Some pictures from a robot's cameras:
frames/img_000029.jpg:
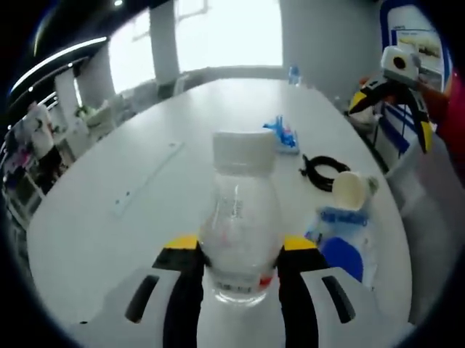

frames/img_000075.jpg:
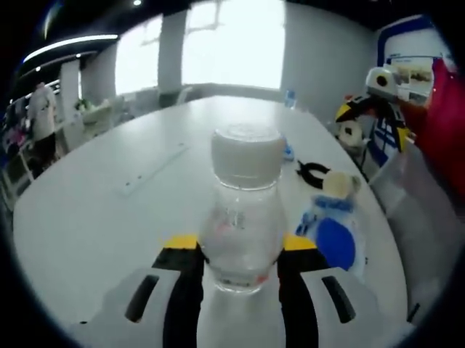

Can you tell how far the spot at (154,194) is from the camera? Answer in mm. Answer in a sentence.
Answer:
The camera sees the spot at (154,194) at a depth of 266 mm.
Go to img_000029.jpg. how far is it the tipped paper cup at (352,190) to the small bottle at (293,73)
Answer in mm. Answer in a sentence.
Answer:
As the crow flies, the tipped paper cup at (352,190) to the small bottle at (293,73) is 1504 mm.
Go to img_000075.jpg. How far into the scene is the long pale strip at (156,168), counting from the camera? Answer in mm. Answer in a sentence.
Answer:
The z-distance from the camera to the long pale strip at (156,168) is 343 mm.
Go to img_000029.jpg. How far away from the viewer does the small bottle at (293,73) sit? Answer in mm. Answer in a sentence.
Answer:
The distance between the camera and the small bottle at (293,73) comes out to 1251 mm.
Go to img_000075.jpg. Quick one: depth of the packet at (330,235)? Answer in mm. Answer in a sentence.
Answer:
Relative to the camera, the packet at (330,235) sits at a depth of 196 mm.
